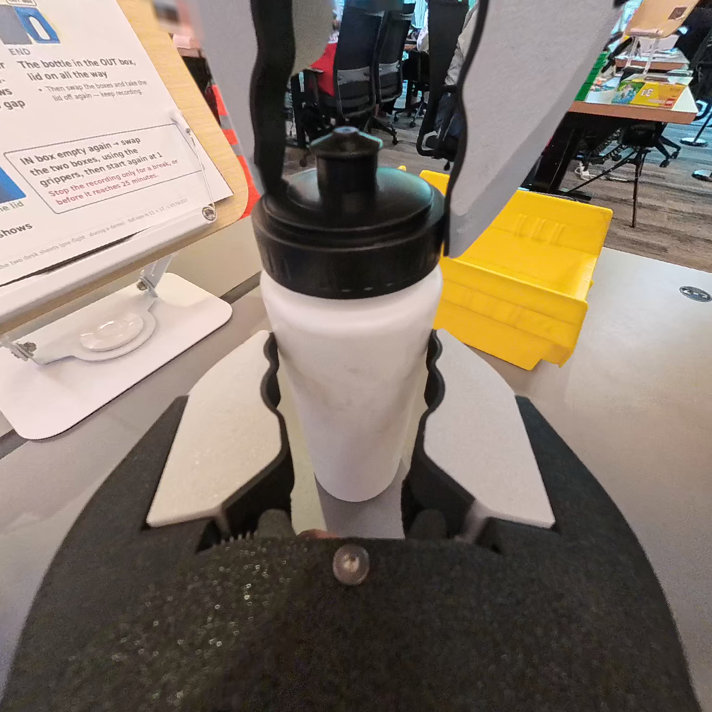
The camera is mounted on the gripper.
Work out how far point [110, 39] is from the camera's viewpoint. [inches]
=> 9.2 inches
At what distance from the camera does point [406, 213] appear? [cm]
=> 8.1 centimetres
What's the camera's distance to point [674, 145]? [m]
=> 2.844 metres
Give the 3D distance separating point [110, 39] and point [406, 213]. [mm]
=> 329 millimetres
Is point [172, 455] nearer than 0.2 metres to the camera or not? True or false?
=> True
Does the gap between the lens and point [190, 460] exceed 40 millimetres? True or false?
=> True
